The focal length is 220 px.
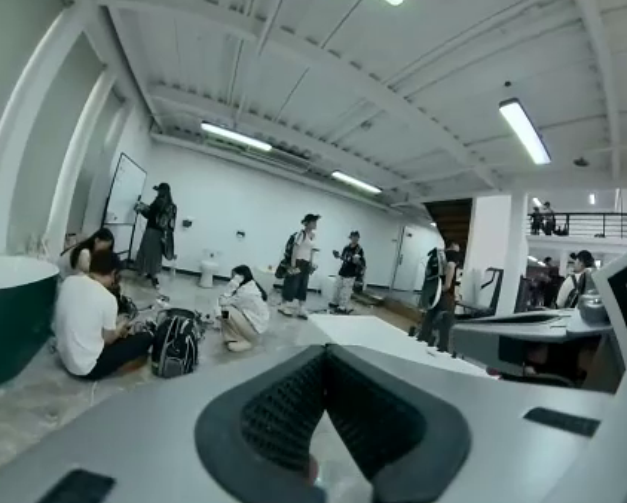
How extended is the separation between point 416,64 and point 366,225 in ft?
14.556

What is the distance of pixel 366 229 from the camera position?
19.263 ft

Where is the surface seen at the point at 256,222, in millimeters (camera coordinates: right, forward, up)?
(-1255, 4842, 629)

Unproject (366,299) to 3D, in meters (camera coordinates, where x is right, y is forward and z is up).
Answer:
(1.274, 5.356, -1.185)

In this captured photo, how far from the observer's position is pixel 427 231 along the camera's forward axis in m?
5.681

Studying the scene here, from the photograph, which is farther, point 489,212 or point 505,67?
point 489,212

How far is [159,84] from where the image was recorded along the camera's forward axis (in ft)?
8.015

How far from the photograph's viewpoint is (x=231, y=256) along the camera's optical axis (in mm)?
4721

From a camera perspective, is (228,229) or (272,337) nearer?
(272,337)

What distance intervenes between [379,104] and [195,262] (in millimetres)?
4348

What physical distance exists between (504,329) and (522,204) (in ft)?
14.024

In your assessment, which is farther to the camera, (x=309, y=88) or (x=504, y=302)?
(x=504, y=302)

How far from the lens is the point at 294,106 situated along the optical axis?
275.8 cm

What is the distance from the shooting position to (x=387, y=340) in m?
1.603

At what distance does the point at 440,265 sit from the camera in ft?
8.813

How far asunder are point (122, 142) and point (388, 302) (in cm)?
591.8

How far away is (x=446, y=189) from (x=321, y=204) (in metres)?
2.865

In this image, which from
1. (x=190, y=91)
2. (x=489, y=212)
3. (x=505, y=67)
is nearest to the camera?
(x=505, y=67)

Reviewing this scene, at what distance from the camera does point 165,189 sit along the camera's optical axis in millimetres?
3121

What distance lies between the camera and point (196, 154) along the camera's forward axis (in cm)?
415.3

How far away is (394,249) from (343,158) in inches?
132.44

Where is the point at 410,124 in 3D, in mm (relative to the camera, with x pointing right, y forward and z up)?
(1123, 2250, 1467)

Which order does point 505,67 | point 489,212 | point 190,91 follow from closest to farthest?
point 505,67, point 190,91, point 489,212
